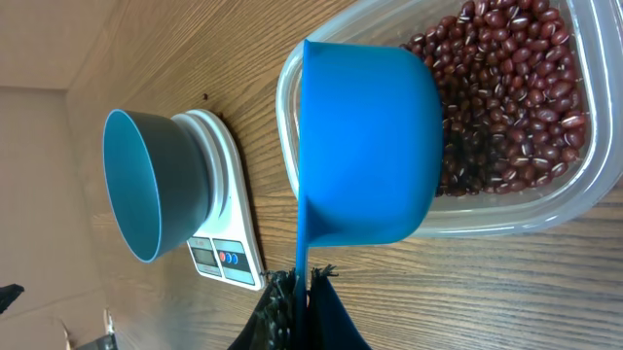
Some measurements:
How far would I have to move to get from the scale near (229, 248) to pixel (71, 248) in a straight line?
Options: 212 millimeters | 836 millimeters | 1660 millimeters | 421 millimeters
836 millimeters
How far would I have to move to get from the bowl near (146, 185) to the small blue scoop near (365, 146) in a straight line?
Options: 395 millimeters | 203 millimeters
395 millimeters
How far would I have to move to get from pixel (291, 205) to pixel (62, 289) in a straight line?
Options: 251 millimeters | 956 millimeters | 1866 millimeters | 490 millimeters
956 millimeters
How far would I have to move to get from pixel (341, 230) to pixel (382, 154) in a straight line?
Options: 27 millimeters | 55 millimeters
27 millimeters
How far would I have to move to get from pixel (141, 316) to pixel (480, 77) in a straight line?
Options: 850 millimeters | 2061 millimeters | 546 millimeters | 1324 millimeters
850 millimeters
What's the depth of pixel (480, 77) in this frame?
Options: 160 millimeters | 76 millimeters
160 millimeters
